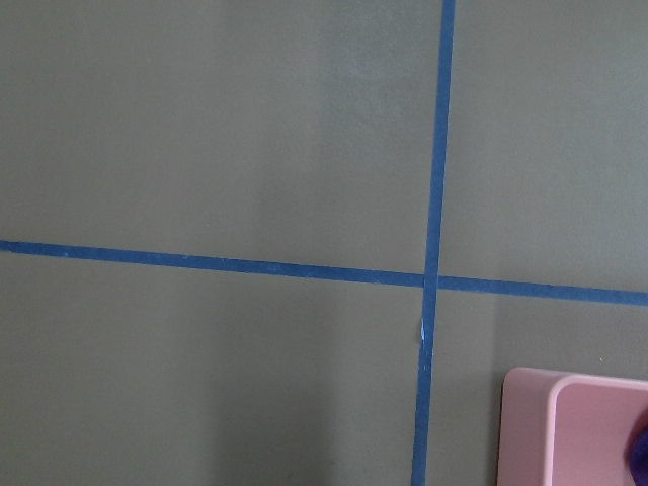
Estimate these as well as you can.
1. From where this photo was taken, how far away is pixel x=562, y=80?
37.3 cm
2. Estimate the distance between the camera and pixel x=237, y=112.
38.4 cm
3. Say how far pixel x=129, y=46 is from pixel x=237, y=112.
11.3 cm
4. What is the distance between the camera and pixel x=480, y=224?
36.3 cm
5. Less than 26 cm between the lens and pixel x=178, y=176? True or false?
false
6. Tell me the distance between pixel x=178, y=176 and pixel x=562, y=80.
31.8 cm
7. How far is pixel x=129, y=46 from me, looking through this camera?
39.7 cm
